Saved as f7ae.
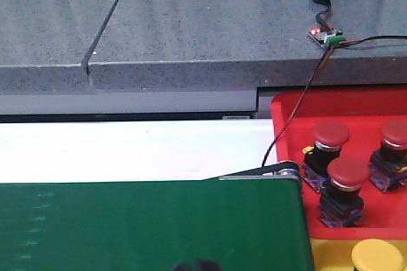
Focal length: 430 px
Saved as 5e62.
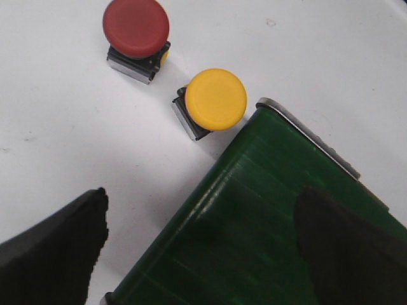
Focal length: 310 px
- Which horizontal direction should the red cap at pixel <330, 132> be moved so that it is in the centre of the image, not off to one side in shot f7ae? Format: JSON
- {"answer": "left"}
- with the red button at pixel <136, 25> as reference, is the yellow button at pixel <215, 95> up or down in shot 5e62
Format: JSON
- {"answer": "down"}
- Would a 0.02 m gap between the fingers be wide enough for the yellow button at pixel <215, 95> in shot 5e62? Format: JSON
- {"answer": false}
